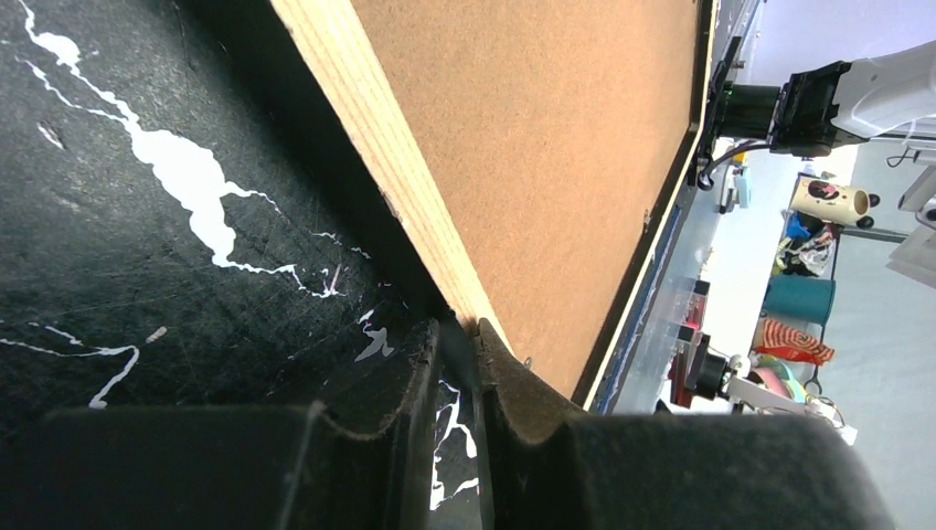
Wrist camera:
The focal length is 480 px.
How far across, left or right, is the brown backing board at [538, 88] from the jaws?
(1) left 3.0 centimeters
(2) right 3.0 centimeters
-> (2) right 3.0 centimeters
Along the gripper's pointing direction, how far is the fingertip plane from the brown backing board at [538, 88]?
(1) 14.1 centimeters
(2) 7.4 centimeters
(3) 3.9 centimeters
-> (2) 7.4 centimeters
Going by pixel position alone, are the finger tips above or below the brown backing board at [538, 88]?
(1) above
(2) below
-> (2) below
